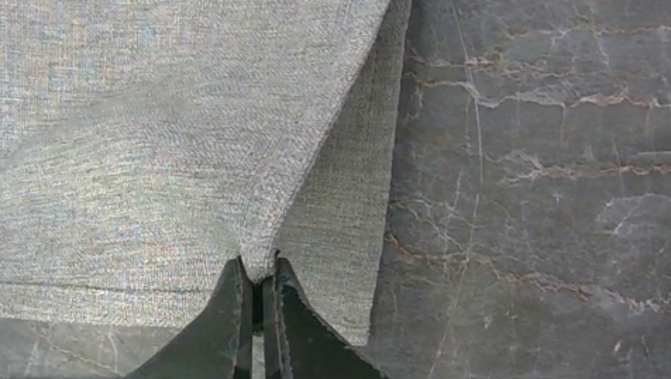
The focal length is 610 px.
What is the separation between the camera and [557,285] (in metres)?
0.198

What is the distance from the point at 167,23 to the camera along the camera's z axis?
0.199 metres

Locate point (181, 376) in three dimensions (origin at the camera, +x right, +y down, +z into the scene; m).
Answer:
(-0.020, 0.024, 0.076)

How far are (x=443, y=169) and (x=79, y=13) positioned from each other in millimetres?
132

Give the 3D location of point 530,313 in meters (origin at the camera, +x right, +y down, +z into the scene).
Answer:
(0.061, 0.039, 0.199)

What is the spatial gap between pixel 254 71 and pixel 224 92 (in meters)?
0.012

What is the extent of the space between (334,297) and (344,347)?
4.37 inches

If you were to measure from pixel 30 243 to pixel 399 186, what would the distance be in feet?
0.424

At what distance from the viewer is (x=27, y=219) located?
20.3 centimetres

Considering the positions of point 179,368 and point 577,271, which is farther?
point 577,271

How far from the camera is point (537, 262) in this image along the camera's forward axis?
19.8 cm

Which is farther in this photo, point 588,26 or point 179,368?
point 588,26

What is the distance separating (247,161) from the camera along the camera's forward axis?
0.646 feet

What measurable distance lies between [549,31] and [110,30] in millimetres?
141

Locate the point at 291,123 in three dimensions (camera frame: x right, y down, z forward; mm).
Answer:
(-15, -22, 200)

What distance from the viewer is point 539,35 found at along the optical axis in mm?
195

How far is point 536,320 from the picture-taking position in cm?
19.9

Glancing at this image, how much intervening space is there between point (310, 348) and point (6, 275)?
0.534 feet

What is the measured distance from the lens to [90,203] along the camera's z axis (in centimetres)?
19.9

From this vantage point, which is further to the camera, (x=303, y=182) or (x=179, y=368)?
(x=303, y=182)

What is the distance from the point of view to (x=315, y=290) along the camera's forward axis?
0.660ft
